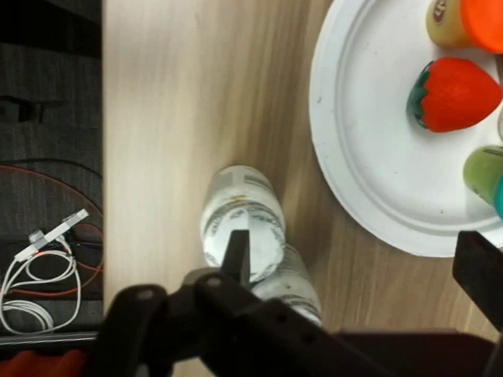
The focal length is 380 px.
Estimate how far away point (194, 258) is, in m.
0.273
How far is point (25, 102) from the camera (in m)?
0.422
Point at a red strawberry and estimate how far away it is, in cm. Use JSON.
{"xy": [452, 94], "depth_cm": 21.6}
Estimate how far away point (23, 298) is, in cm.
137.6
